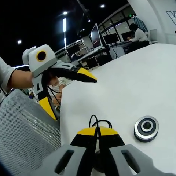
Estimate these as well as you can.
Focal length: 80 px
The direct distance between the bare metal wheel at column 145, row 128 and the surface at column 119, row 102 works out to 0.10 m.
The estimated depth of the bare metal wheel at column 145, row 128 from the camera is 0.08 m.
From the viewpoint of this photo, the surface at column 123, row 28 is 2.63 m away.
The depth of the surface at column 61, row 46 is 4.64 m.
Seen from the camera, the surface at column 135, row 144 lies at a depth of 0.08 m.
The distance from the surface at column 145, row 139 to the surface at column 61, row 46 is 5.79 m.
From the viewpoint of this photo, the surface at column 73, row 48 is 3.18 m away.
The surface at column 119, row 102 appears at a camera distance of 0.18 m.
